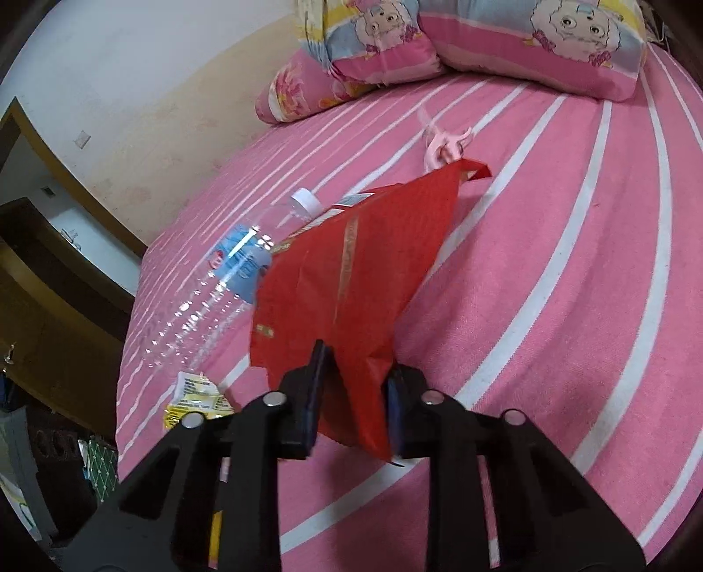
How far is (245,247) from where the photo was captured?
0.198 meters

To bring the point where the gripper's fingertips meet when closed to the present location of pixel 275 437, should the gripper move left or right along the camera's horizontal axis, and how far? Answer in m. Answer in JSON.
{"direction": "left", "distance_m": 0.023}

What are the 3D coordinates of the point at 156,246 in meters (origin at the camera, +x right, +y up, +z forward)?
(-0.790, 0.148, 0.878)

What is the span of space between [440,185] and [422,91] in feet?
1.271

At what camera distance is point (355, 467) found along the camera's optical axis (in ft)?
0.372

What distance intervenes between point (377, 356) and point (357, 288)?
2.7cm

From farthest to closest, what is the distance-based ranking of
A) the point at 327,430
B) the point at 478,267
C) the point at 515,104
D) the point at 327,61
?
the point at 327,61
the point at 515,104
the point at 478,267
the point at 327,430

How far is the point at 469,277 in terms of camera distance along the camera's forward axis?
14.4 cm

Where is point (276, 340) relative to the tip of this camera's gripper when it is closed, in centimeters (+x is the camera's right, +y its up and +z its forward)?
(-4.2, 0.6, 0.9)

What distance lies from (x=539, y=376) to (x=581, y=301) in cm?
4.5

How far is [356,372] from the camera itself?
0.098 metres

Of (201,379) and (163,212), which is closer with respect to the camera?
(201,379)

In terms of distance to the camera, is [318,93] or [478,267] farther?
[318,93]

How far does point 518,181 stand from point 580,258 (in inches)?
3.23

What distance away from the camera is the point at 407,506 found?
0.088m

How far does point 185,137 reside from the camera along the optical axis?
42.79 inches

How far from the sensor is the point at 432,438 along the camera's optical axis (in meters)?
0.066

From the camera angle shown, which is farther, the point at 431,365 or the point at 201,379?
the point at 201,379

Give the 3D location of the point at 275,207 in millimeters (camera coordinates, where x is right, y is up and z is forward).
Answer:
(-102, 100, 342)

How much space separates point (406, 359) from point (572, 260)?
10.9cm

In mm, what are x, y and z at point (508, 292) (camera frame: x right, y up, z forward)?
(82, -5, 126)

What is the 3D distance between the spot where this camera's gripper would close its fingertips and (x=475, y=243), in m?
0.100

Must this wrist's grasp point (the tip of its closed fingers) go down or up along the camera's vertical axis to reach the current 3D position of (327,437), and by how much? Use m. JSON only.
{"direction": "down", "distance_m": 0.048}

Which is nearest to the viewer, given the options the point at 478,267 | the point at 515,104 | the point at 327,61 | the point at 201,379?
the point at 478,267

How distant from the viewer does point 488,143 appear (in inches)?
8.03

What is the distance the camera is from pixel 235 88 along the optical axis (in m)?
1.109

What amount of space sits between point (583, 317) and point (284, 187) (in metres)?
0.383
